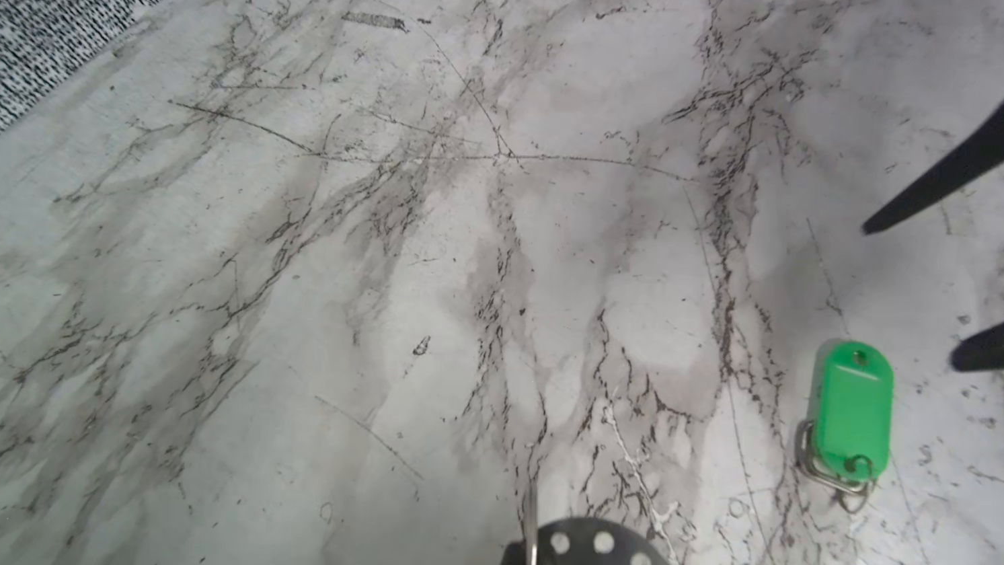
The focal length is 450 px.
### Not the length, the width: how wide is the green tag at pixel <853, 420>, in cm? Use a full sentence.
The real width of the green tag at pixel <853, 420> is roughly 2.4 cm.

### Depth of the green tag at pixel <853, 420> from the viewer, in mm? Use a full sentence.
The camera is separated from the green tag at pixel <853, 420> by 156 mm.

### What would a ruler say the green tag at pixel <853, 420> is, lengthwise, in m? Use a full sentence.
The longest visible dimension of the green tag at pixel <853, 420> is 0.047 m.

